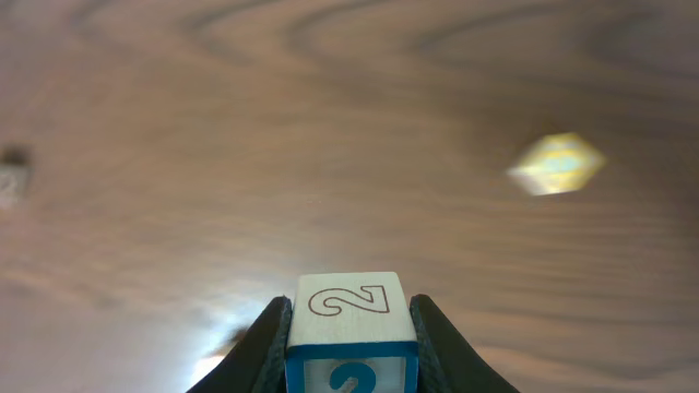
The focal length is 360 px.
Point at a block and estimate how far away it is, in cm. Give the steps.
Position in the image: (353, 340)
Edges: (289, 332), (414, 332)
Size in the image = 414 − 289 = 125 px
Actual size ≈ 2.8 cm
Distance = focal length × actual size / size in the image = 360 × 2.8 / 125 = 8.1 cm
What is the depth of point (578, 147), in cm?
23.6
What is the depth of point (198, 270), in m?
0.285
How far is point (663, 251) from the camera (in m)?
0.251
